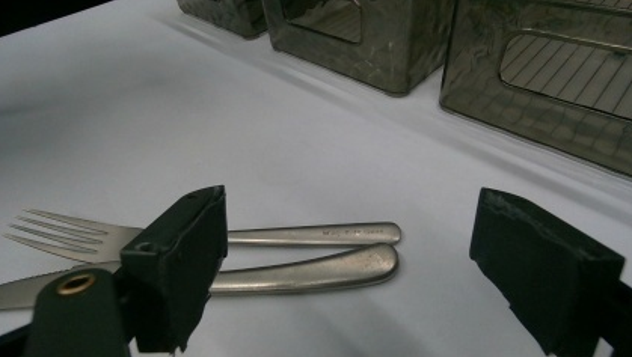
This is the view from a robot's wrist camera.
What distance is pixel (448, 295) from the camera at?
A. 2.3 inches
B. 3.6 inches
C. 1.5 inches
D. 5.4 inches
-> D
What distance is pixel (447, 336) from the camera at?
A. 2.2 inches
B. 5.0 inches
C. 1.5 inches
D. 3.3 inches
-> B
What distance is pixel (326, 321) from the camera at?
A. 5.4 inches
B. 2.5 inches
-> A
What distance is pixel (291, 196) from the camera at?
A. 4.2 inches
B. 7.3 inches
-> B
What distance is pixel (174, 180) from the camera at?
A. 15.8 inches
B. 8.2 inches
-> B
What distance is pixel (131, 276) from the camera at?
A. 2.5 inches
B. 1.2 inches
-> A
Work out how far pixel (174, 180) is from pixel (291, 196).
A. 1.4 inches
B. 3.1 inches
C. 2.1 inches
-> B
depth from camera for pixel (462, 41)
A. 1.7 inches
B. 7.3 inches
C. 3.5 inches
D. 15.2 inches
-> B
